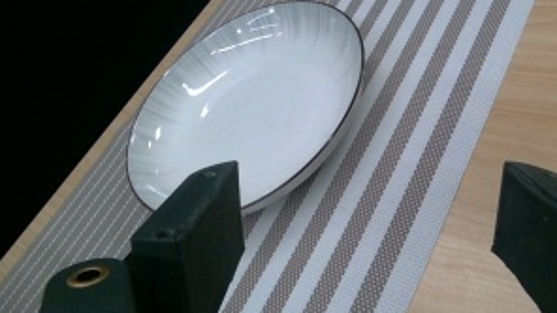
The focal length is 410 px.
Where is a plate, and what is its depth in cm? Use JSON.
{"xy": [249, 102], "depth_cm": 30.9}
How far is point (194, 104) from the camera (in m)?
0.32
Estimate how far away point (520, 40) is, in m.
0.24
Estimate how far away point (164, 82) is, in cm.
31.7
